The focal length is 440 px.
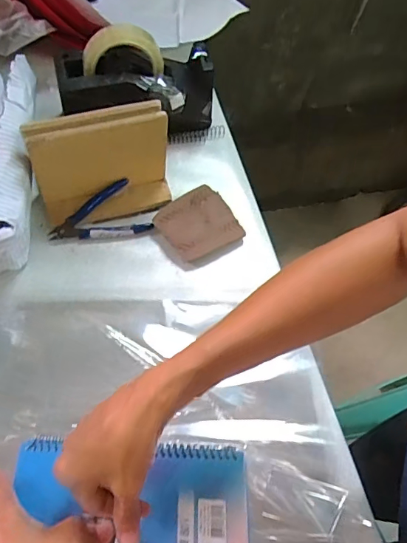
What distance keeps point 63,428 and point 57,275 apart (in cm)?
18.2

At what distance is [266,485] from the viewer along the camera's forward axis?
0.429 metres

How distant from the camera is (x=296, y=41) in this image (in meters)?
1.214

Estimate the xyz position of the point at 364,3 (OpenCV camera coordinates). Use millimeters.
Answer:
(412, -691, 1241)

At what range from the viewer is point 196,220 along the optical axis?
54.4cm

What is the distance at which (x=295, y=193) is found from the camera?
5.465 feet

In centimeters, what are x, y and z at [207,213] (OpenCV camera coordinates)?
(0.3, -6.9, 55.1)

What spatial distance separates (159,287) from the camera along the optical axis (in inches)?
20.38

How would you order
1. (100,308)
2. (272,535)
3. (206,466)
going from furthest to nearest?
(100,308)
(272,535)
(206,466)

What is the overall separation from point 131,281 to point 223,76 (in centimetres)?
89.6

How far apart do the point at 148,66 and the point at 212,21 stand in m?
0.280

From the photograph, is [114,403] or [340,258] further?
[340,258]

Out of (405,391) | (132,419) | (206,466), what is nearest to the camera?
(132,419)

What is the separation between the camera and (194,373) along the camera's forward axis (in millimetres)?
279

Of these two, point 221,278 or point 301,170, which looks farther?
point 301,170

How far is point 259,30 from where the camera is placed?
3.742 feet

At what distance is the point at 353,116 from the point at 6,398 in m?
1.501

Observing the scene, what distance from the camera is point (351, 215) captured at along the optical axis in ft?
5.760

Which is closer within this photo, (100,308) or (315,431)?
(315,431)

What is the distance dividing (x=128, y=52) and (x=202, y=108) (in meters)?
0.123

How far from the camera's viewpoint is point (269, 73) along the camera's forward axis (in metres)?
1.263

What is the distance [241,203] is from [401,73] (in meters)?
1.215

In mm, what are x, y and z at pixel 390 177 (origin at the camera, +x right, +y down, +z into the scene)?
(732, -362, 1840)
